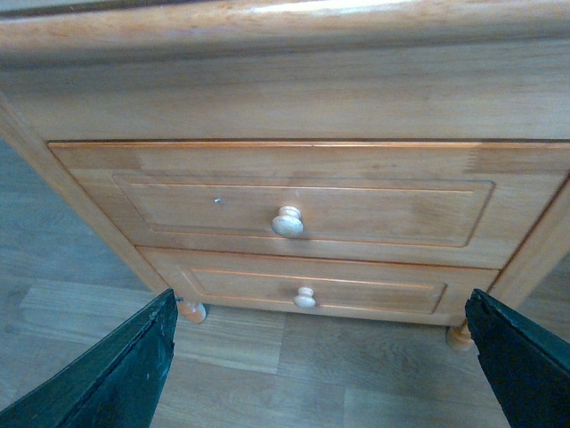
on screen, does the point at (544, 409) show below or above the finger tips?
Below.
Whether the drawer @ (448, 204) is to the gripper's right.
Yes.
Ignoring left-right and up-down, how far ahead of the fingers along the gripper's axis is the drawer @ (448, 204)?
Roughly 5.9 in.
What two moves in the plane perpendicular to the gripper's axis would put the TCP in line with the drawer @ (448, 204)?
4.3 in right, 1.9 in down.
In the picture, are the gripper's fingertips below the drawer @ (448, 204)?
Yes.
